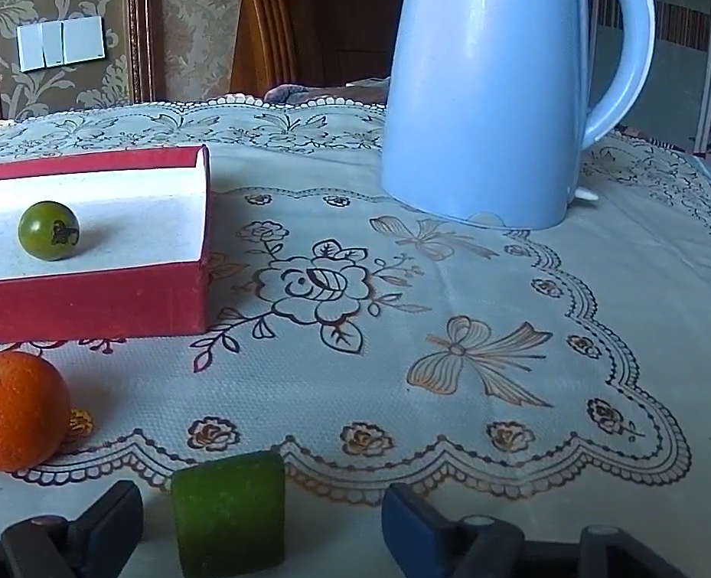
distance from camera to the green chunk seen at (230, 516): 13cm
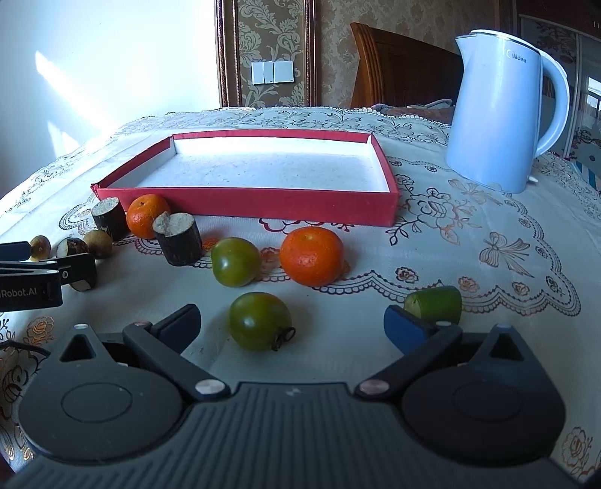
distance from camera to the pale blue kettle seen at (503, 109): 27cm
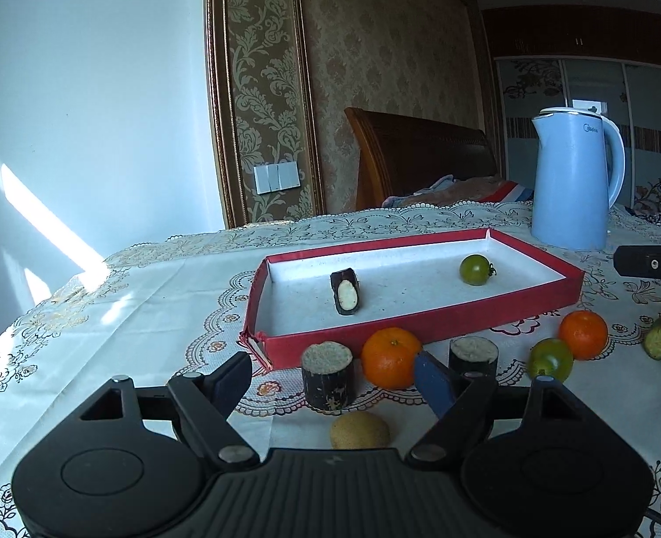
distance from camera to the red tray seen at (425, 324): 24cm
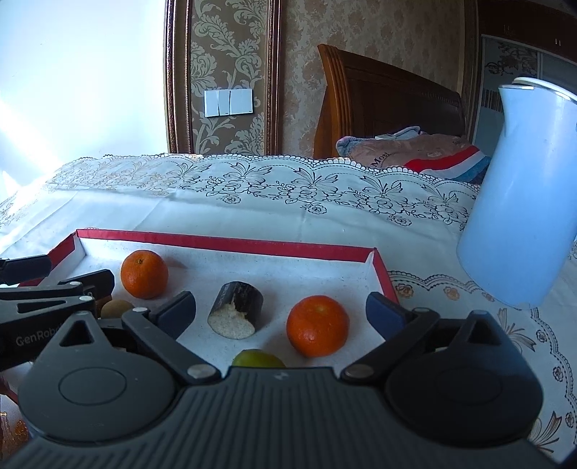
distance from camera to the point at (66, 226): 30cm
